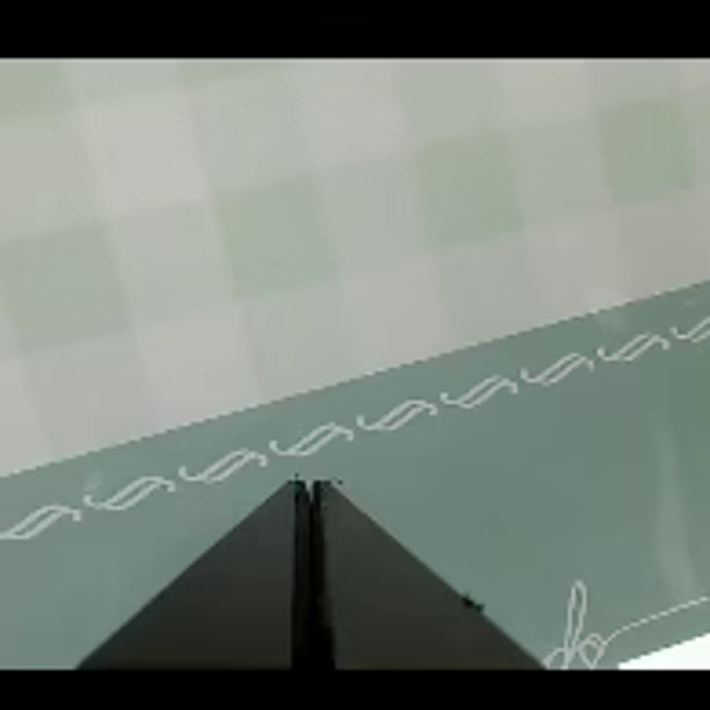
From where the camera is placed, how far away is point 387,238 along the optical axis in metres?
0.337

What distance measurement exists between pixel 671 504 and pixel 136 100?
10.64 inches

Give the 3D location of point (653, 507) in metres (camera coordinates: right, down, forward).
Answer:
(0.126, 0.065, 0.373)

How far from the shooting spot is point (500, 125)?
34.8 cm

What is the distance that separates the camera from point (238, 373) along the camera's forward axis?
0.324 metres

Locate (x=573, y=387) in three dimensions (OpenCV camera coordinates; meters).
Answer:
(0.089, 0.013, 0.361)

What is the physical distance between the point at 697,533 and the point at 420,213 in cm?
18.4

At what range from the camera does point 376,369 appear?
0.338 m

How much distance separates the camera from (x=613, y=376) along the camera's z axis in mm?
366

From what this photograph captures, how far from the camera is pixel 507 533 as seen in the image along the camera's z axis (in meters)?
0.355

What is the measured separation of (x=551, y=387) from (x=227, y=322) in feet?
0.441

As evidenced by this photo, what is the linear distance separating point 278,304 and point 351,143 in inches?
2.62

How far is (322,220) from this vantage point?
1.083ft

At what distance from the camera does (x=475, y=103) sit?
0.344 m

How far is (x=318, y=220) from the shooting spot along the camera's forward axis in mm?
330

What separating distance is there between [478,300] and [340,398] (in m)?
0.068

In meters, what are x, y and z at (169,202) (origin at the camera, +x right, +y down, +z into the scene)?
(-0.067, -0.055, 0.315)

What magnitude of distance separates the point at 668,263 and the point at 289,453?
177 mm
